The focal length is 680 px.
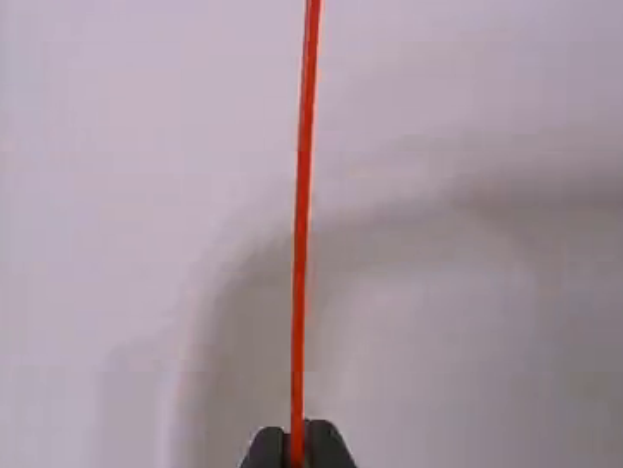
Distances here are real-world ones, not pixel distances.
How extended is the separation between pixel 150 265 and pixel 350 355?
3.07 inches

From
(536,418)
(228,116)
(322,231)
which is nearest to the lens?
(536,418)

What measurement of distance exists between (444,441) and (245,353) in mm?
64

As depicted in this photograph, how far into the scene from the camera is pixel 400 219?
0.188m

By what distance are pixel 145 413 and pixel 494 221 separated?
0.127 metres

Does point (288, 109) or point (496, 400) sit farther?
point (288, 109)

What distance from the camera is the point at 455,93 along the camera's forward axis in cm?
18.5

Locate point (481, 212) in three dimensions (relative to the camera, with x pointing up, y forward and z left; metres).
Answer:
(0.006, 0.177, -0.044)

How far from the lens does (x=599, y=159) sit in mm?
166

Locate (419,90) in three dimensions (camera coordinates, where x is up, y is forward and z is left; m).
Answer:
(0.041, 0.190, -0.030)

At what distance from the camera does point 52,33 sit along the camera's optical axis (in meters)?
0.262

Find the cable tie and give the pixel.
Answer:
(308,138)

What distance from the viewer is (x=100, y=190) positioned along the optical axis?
0.241 metres

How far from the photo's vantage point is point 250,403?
0.666 feet

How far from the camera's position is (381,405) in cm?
18.4

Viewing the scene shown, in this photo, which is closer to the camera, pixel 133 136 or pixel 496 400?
pixel 496 400

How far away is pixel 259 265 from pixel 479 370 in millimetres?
72

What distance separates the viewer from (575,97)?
0.560ft
